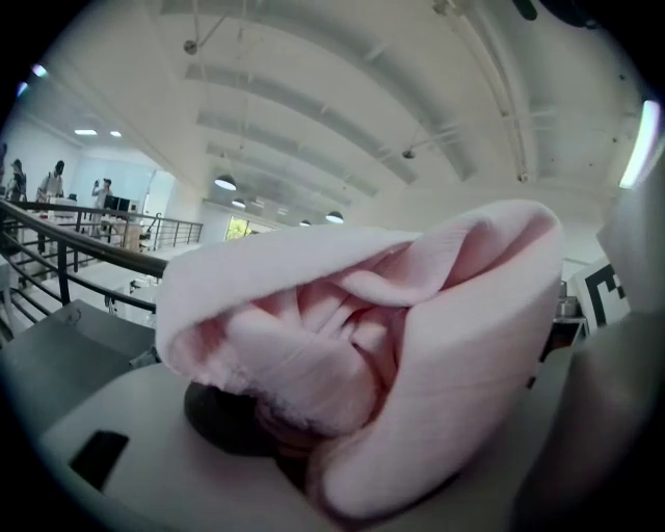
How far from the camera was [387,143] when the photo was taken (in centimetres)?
272.6

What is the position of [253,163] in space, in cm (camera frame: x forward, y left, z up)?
(394.7, 249.5, 303.7)

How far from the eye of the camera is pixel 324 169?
13.164 ft

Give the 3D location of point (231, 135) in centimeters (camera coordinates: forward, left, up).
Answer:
(283.1, 261.5, 322.2)

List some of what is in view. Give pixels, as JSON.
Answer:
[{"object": "pink garment", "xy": [395, 342]}]

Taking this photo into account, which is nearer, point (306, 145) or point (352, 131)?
point (352, 131)

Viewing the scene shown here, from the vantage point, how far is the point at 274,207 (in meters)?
5.96

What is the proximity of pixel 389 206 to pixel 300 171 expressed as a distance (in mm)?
2888

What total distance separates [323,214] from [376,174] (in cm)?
330.6

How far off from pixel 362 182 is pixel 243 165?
378.0 centimetres

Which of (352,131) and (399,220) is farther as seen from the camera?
(399,220)

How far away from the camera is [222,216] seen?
5539 millimetres

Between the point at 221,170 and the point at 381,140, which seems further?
the point at 221,170

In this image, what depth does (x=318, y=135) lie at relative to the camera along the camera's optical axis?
115.94 inches

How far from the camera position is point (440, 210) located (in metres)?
3.12

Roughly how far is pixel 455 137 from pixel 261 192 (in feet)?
19.86

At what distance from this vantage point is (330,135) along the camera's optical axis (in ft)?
9.42

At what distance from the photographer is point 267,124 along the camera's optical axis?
2.72 m
